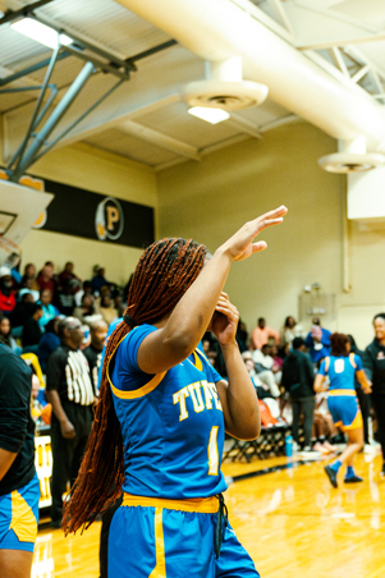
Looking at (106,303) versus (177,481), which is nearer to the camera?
(177,481)

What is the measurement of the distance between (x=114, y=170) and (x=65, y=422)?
13.3 metres

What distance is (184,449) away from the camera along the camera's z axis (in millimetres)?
2406

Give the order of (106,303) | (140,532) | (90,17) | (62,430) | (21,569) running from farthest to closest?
1. (106,303)
2. (90,17)
3. (62,430)
4. (21,569)
5. (140,532)

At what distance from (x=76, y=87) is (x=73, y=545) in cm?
907

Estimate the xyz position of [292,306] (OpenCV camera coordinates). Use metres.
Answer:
(2.26, 0.39, 21.92)

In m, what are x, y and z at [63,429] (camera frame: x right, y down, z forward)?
(-1.08, 1.17, 8.09)

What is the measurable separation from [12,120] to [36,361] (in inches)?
333

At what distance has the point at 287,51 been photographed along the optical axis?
49.3ft

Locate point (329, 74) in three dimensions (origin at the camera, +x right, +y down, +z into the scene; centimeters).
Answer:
(248, -380, 1784)

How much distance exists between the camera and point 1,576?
361 cm

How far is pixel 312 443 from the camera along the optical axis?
48.1 feet

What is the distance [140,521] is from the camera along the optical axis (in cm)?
234

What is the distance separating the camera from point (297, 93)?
15784 mm

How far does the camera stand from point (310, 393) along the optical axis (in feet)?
46.5

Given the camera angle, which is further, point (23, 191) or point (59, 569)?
point (23, 191)

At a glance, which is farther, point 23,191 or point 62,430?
point 23,191

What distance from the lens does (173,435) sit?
7.87 feet

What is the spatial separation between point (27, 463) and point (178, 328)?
1.84 meters

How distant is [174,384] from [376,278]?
1935 cm

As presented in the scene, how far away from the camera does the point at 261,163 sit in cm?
2229

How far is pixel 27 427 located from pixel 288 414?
1225 cm

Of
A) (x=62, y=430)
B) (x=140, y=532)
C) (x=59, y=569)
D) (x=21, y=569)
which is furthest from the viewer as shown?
(x=62, y=430)
